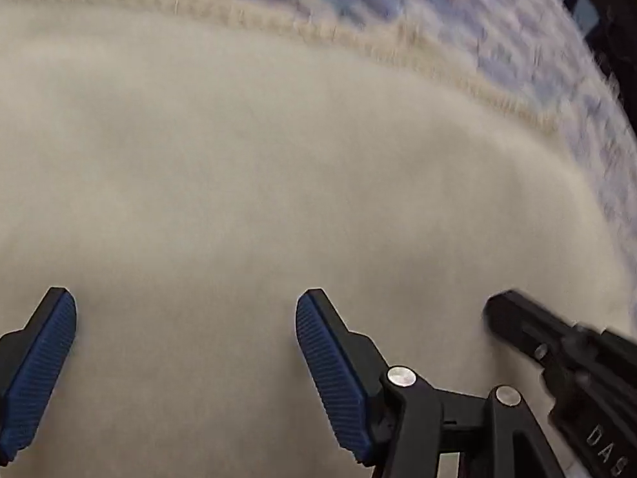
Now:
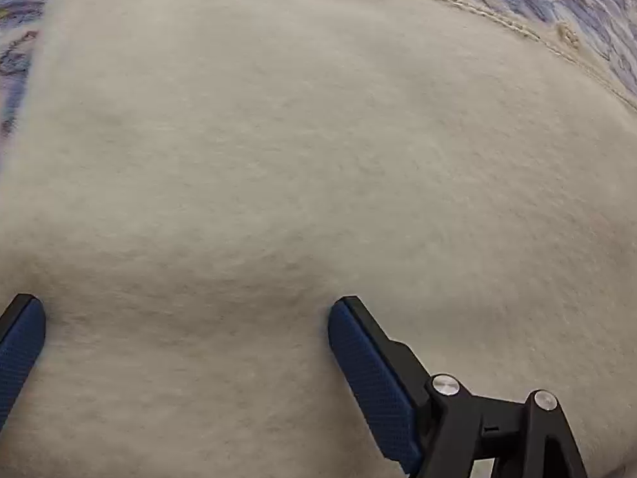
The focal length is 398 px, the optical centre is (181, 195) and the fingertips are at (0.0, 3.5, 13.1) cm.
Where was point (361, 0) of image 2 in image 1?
[95, 37]
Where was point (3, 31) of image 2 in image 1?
out of view
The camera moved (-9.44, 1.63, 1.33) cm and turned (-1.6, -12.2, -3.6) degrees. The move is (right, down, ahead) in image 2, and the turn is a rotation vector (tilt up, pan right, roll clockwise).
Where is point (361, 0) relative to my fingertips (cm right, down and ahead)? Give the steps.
Match in image 1: (95, 37)
Lens distortion: too large to triangulate
Depth by eye ≈ 17.2 cm
Right of the camera ≈ 9.3 cm
Down from the camera ≈ -10.0 cm
Offset = (right, down, depth) − fingertips = (9.3, -10.0, 17.2) − (0.0, 3.5, 13.1) = (9.3, -13.5, 4.1) cm
Between the fingers? no
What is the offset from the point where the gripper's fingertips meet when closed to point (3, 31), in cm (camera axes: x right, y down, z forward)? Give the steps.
Match in image 1: out of view, so can't triangulate
Depth by eye ≈ 21.2 cm
Right of the camera ≈ -10.9 cm
Down from the camera ≈ -10.0 cm
Offset = (right, down, depth) − fingertips = (-10.9, -10.0, 21.2) − (0.0, 3.5, 13.1) = (-10.9, -13.5, 8.1) cm
Between the fingers? no
